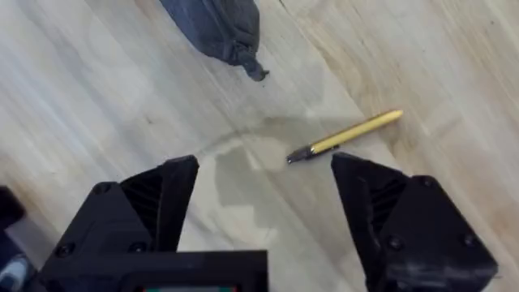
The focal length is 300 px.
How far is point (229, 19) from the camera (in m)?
0.285
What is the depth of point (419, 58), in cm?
34.5
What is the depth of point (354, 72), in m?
0.348
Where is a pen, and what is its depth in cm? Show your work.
Location: (349, 133)
Endpoints: (286, 161), (402, 112)
Size in the image = √((402 − 286)² + (161 − 112)²) = 126 px
Real size ≈ 14.6 cm
Depth = focal length × real size ÷ size in the image = 300 × 14.6 ÷ 126 = 34.8 cm
